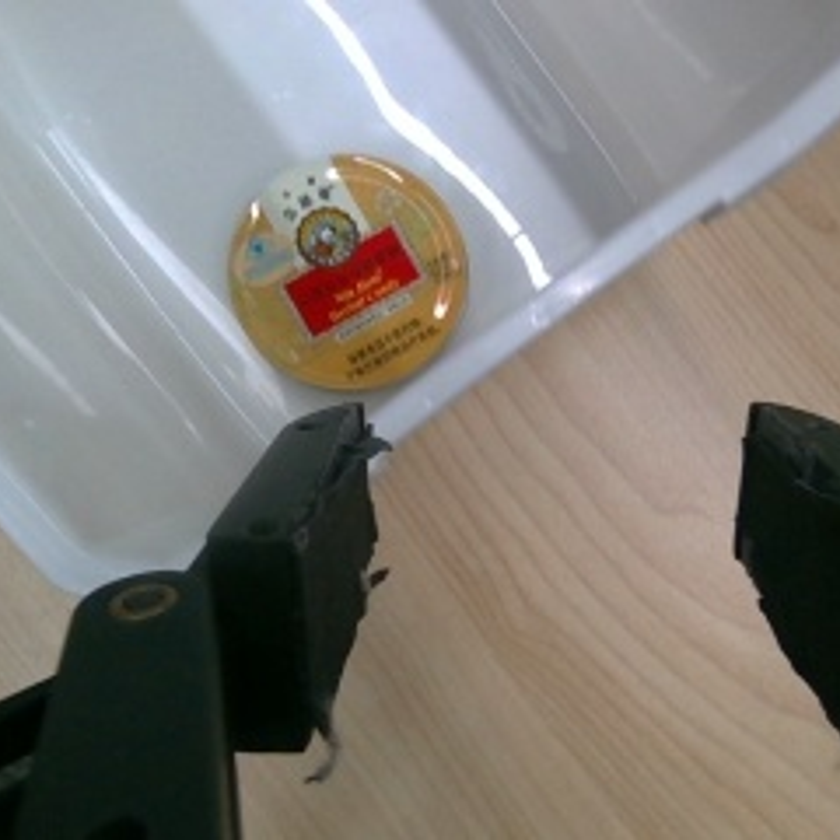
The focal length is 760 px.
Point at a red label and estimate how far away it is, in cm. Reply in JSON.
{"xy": [348, 267], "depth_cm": 22.4}
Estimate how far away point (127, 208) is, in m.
0.245
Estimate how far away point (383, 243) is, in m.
0.224
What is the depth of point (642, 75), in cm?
25.6
